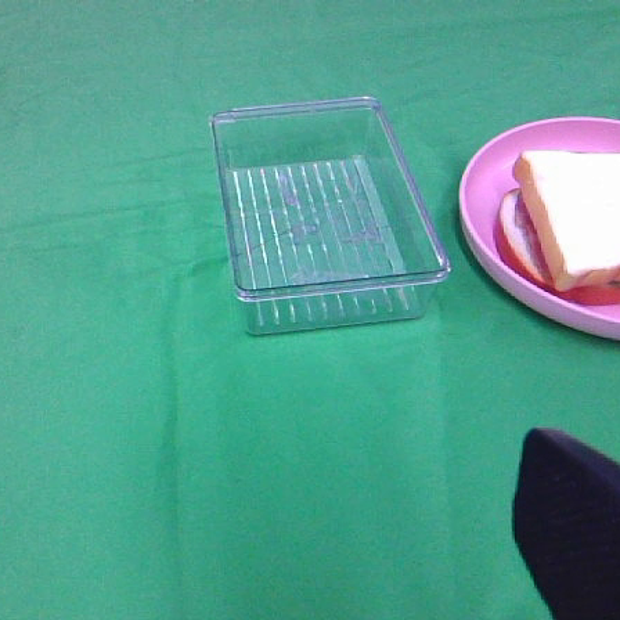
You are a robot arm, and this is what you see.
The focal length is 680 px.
Input: Give the lateral move that would center the gripper on the bread slice at (611, 213). Answer in metres. Roughly is fine. Answer in a sentence.
Output: The off-center distance of the bread slice at (611, 213) from the gripper centerline is 0.26 metres right.
Input: Would the gripper still be short of the bread slice at (611, 213) after advancing 0.7 metres in the direction it points?
Output: no
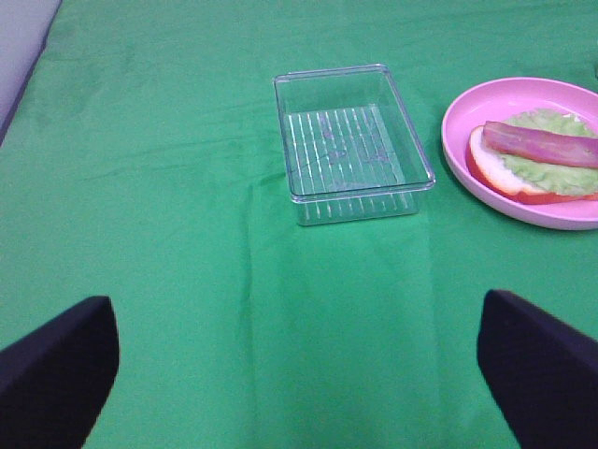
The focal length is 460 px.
Input: Give the lateral move that would center the gripper on the bread slice. Answer in metres. Roughly is fine. Answer in a sentence.
Output: The off-center distance of the bread slice from the gripper centerline is 0.19 metres right.
Input: Would the gripper still be short of the bread slice after advancing 0.8 metres in the direction it points?
Output: no
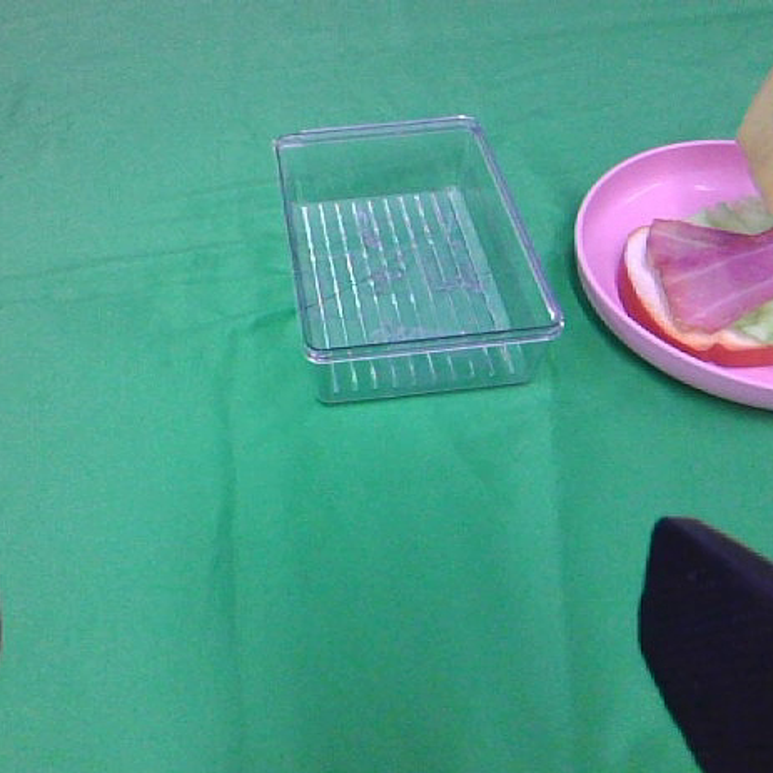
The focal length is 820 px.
Input: Give the lateral move that would center the gripper on the bacon strip at (718, 274). Answer in metres. Roughly is fine. Answer in a sentence.
Output: The off-center distance of the bacon strip at (718, 274) from the gripper centerline is 0.23 metres right.
Input: Would the gripper still be short of the bacon strip at (718, 274) after advancing 0.8 metres in the direction it points?
Output: no
